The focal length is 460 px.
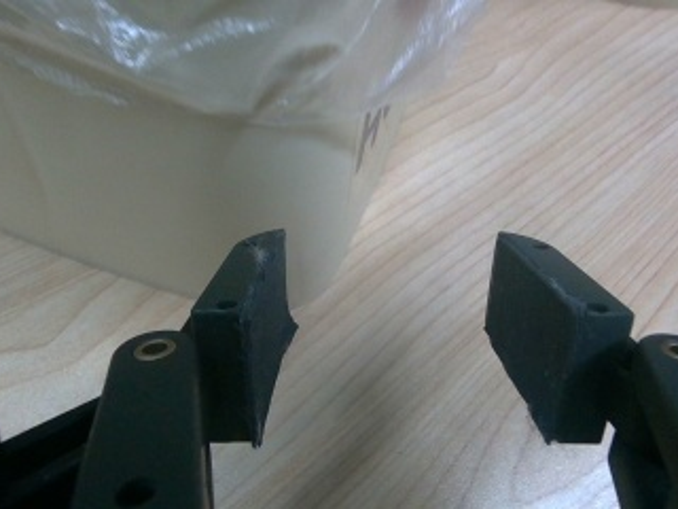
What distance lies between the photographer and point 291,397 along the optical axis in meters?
0.135

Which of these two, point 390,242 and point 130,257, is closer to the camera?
point 130,257

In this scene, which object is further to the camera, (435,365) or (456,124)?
(456,124)

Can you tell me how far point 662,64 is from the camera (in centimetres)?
22.9

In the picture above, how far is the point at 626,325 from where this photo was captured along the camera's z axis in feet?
0.222

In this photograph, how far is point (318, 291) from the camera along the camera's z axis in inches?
5.90

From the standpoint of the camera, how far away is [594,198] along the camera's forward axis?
179 mm

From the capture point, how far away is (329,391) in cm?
13.6

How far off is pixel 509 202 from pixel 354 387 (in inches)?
3.72

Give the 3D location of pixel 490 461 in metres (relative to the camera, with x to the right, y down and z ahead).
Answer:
(0.042, 0.057, 0.126)

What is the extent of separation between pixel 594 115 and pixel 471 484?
17.1 centimetres

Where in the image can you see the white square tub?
(143, 200)

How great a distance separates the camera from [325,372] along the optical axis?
0.139 meters

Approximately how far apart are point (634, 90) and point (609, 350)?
0.203m

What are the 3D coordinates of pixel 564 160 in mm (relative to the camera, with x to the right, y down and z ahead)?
(95, -40, 191)

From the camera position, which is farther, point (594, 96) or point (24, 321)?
point (594, 96)

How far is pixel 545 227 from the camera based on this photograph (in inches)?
6.72

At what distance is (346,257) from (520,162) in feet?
0.285
